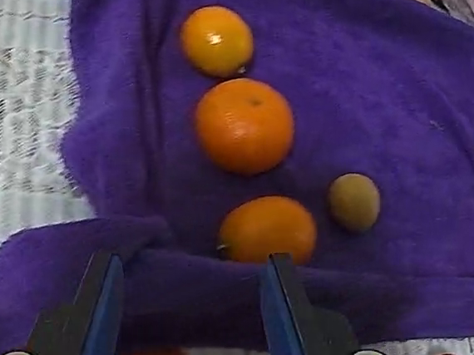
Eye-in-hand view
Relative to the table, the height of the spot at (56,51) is 0 mm.
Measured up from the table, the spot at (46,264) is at 31 mm.
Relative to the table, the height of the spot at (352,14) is 17 mm.
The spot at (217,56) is 22 mm above the table.
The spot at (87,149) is 28 mm above the table.
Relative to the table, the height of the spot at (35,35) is 0 mm.
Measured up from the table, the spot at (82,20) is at 24 mm.
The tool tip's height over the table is 55 mm.
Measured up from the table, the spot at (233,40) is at 29 mm.
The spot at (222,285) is 34 mm above the table.
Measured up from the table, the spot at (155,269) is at 37 mm.
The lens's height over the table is 172 mm.
